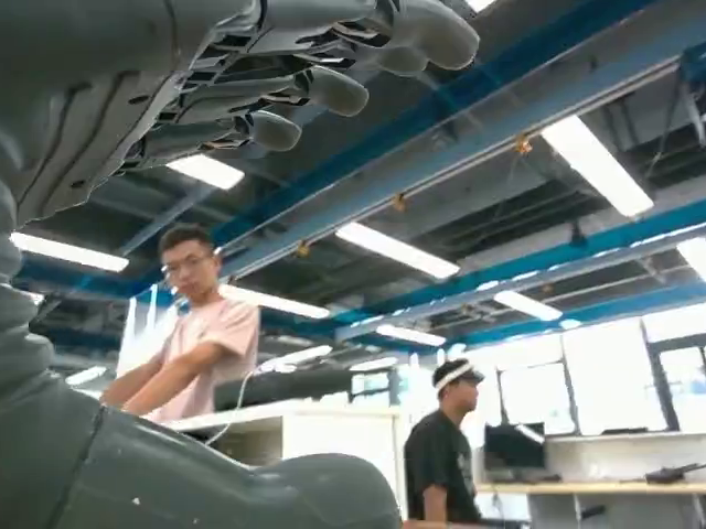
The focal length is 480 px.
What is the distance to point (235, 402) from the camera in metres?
0.663

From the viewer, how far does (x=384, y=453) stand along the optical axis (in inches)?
24.87

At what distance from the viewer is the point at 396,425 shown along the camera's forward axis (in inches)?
25.92

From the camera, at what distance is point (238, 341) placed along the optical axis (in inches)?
52.10

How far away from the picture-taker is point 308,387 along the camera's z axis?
2.113 feet

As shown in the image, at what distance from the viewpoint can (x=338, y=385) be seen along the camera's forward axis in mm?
668

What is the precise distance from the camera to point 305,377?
0.653m

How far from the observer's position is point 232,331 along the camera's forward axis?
133.9cm
